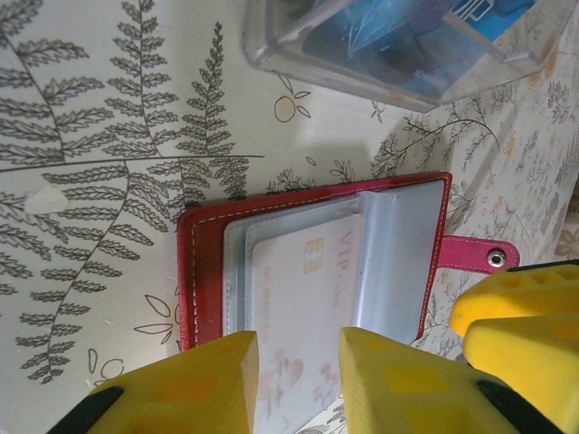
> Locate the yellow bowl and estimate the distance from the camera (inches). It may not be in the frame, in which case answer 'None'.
None
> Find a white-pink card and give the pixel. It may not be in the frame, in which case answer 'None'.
<303, 271>
